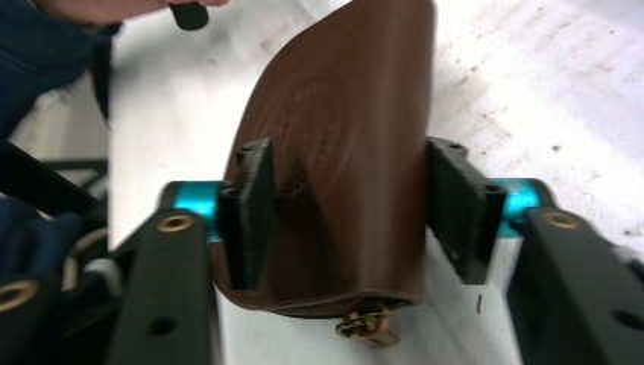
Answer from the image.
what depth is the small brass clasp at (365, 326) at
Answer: Depth: 8.4 centimeters.
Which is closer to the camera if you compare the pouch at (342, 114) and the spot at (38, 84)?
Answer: It looks like the pouch at (342, 114) is nearer.
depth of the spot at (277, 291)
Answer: Maybe 9.2 centimeters.
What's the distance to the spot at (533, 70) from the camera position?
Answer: 12.5 centimeters.
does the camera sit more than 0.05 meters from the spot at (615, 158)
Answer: Yep
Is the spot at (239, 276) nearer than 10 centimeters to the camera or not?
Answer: Yep
